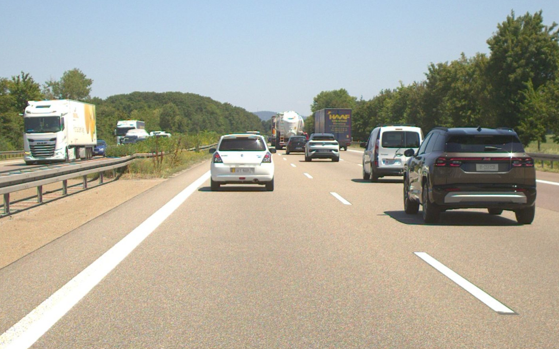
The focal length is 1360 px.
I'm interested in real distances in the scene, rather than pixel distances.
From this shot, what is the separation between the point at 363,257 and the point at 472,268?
1.66 m

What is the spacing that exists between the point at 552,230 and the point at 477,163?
1.71 metres

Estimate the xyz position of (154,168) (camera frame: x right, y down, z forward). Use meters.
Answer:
(-4.32, -0.21, 46.77)

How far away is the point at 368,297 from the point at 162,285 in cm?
227

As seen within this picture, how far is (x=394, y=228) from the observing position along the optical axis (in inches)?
867

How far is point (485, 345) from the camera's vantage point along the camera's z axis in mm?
9919

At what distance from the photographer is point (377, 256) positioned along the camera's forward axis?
1708 cm

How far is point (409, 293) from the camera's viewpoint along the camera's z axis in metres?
13.2

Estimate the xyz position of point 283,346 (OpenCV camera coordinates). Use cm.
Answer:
(3, 124, 987)

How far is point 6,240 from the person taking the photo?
18.8 m

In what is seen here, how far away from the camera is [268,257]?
658 inches

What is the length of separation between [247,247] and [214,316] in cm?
675

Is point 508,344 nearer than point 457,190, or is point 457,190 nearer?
point 508,344

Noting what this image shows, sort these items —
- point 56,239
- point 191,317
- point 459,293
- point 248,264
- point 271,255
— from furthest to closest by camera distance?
point 56,239
point 271,255
point 248,264
point 459,293
point 191,317

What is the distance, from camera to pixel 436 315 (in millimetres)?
11513

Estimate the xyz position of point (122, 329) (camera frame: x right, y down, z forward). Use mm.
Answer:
(-1233, 1203, 10652)

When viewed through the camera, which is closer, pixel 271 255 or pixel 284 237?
pixel 271 255

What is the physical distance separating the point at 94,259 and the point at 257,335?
6.23m

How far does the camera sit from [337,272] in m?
15.0

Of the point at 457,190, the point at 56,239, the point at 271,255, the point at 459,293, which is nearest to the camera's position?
the point at 459,293

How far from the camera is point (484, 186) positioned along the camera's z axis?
850 inches

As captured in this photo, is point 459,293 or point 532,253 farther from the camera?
point 532,253

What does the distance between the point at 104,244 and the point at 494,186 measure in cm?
662
